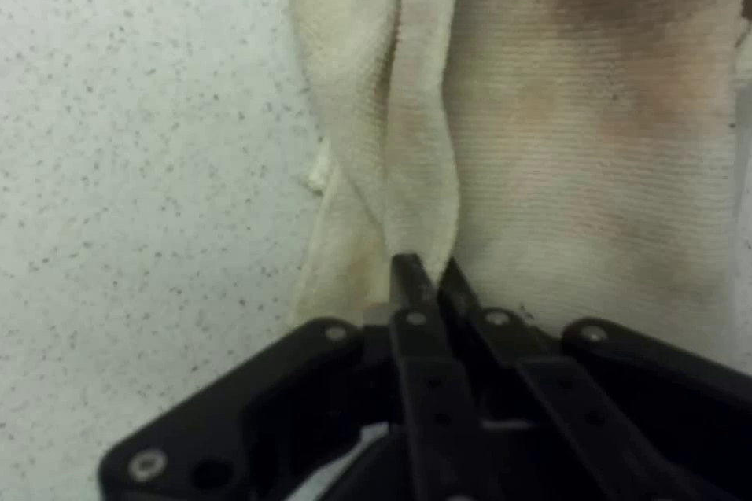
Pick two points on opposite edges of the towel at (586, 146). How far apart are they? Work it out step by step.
Physical span ≈ 13.3 cm
Opposite edges: (323, 146), (748, 146)
Span in pixels = 748 - 323 = 425 px
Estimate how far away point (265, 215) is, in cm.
18.6
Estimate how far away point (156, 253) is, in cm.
18.8
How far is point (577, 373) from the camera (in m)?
0.100
